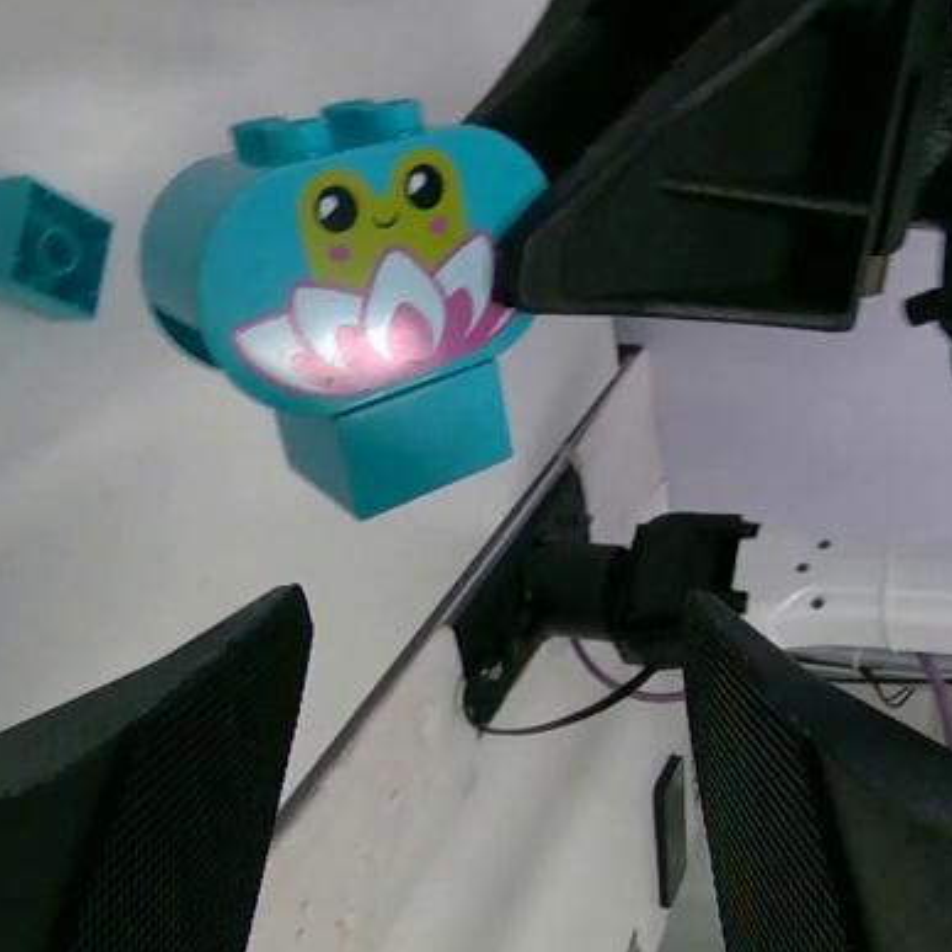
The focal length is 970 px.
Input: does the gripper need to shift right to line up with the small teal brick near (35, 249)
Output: no
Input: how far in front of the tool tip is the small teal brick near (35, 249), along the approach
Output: Close to 0.141 m.
